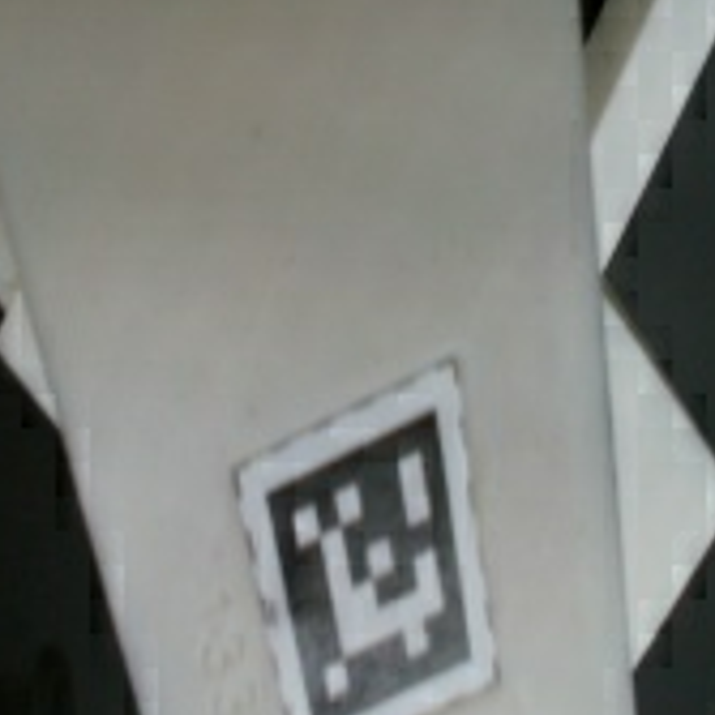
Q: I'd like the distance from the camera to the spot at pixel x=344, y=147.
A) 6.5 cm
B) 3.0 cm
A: A
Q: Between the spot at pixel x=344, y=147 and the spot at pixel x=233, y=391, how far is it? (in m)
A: 0.018 m
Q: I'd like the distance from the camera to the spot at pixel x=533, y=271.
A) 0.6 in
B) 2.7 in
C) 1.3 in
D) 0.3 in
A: B
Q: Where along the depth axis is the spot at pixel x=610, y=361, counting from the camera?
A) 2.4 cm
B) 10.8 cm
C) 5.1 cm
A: B
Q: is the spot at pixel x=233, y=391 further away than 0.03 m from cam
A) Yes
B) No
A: A
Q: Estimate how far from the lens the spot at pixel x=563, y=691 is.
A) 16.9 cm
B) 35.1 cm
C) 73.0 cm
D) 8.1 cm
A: D
